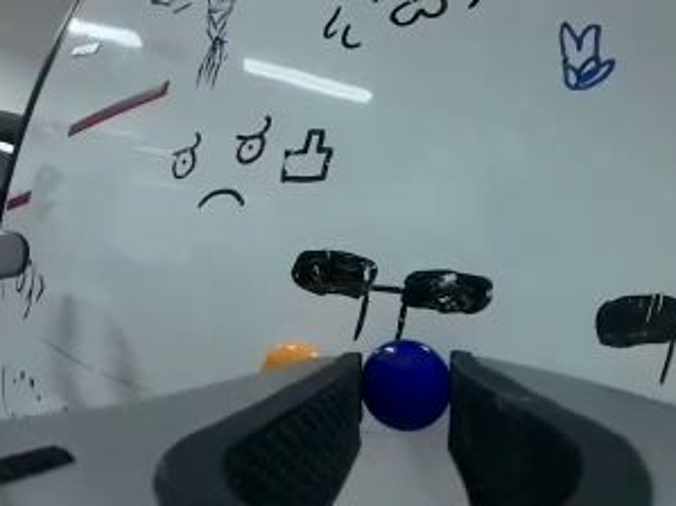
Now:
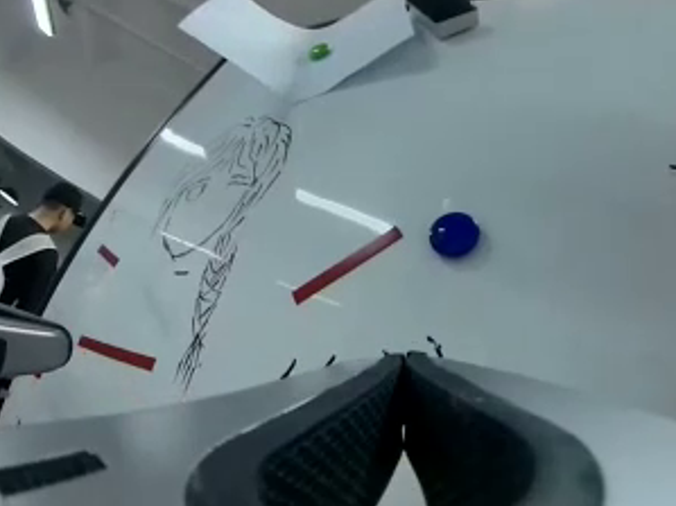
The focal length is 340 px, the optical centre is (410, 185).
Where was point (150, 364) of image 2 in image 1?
[162, 92]
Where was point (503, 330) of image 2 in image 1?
out of view
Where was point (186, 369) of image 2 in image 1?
[208, 69]
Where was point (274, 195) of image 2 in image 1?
out of view
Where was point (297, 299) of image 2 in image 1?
out of view
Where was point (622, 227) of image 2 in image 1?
out of view
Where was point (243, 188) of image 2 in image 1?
out of view
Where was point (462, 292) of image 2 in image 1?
out of view
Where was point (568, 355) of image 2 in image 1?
out of view
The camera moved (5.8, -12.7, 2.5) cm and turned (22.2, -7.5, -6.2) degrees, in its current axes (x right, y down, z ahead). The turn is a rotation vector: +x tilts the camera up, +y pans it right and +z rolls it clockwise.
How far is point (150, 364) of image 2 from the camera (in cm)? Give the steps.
Same point in image 1: (162, 92)
Lens distortion: too large to triangulate
Depth by eye ≈ 19.6 cm
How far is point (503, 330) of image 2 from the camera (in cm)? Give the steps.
Same point in image 1: out of view, so can't triangulate
Depth by eye ≈ 16.0 cm
